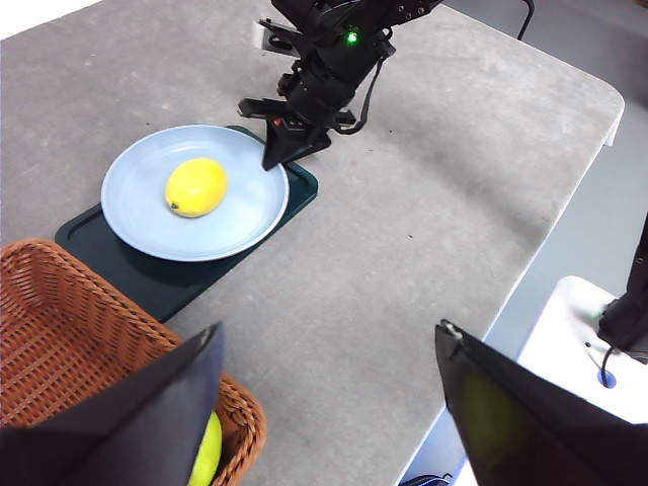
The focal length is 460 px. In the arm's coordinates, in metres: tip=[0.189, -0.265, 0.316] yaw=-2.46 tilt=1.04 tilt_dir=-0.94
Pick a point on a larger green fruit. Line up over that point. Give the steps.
Larger green fruit: at (208, 450)
Where the gripper would land: below the image
Error right in the image ≈ -0.021 m
Error up in the image ≈ -0.046 m (measured in the arm's xy plane; from this camera angle, the point appears above the landing spot)
Image right, in the arm's axes = (cos(yaw), sin(yaw)) = (cos(-2.46), sin(-2.46)) = (-0.777, -0.630)
Image up, in the arm's axes = (-sin(yaw), cos(yaw)) = (0.630, -0.777)
Move = error right × image right + error up × image up = -0.021 × (-0.777, -0.630) + (-0.046) × (0.630, -0.777) = (-0.013, 0.049) m
Goal = tip + move = (0.189, -0.265) + (-0.013, 0.049) = (0.176, -0.216) m
Distance to move = √((-0.013)² + 0.049²) = 0.051 m
Lined up already (within 0.02 m)? 0.051 ≥ 0.02, so no
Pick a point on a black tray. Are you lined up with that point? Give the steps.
Black tray: at (153, 278)
Where the gripper would land: below the image
Error right in the image ≈ -0.156 m
Error up in the image ≈ 0.206 m
Image right, in the arm's axes = (cos(yaw), sin(yaw)) = (cos(-2.46), sin(-2.46)) = (-0.777, -0.630)
Image up, in the arm's axes = (-sin(yaw), cos(yaw)) = (0.630, -0.777)
Move = error right × image right + error up × image up = -0.156 × (-0.777, -0.630) + 0.206 × (0.630, -0.777) = (0.251, -0.062) m
Goal = tip + move = (0.189, -0.265) + (0.251, -0.062) = (0.440, -0.327) m
Distance to move = √(0.251² + (-0.062)²) = 0.259 m
Lined up (within 0.02 m)? 0.259 ≥ 0.02, so no
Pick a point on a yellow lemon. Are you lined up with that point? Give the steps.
Yellow lemon: at (197, 186)
Where the gripper would land: below the image
Error right in the image ≈ -0.122 m
Error up in the image ≈ 0.295 m
Image right, in the arm's axes = (cos(yaw), sin(yaw)) = (cos(-2.46), sin(-2.46)) = (-0.777, -0.630)
Image up, in the arm's axes = (-sin(yaw), cos(yaw)) = (0.630, -0.777)
Move = error right × image right + error up × image up = -0.122 × (-0.777, -0.630) + 0.295 × (0.630, -0.777) = (0.281, -0.152) m
Goal = tip + move = (0.189, -0.265) + (0.281, -0.152) = (0.470, -0.417) m
Distance to move = √(0.281² + (-0.152)²) = 0.319 m
Lined up (within 0.02 m)? 0.319 ≥ 0.02, so no
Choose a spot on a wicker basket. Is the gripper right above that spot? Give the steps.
Wicker basket: at (61, 324)
Where the gripper would land: below the image
Error right in the image ≈ -0.227 m
Error up in the image ≈ 0.151 m
Image right, in the arm's axes = (cos(yaw), sin(yaw)) = (cos(-2.46), sin(-2.46)) = (-0.777, -0.630)
Image up, in the arm's axes = (-sin(yaw), cos(yaw)) = (0.630, -0.777)
Move = error right × image right + error up × image up = -0.227 × (-0.777, -0.630) + 0.151 × (0.630, -0.777) = (0.272, 0.026) m
Goal = tip + move = (0.189, -0.265) + (0.272, 0.026) = (0.461, -0.239) m
Distance to move = √(0.272² + 0.026²) = 0.273 m
Lined up (within 0.02 m)? 0.273 ≥ 0.02, so no
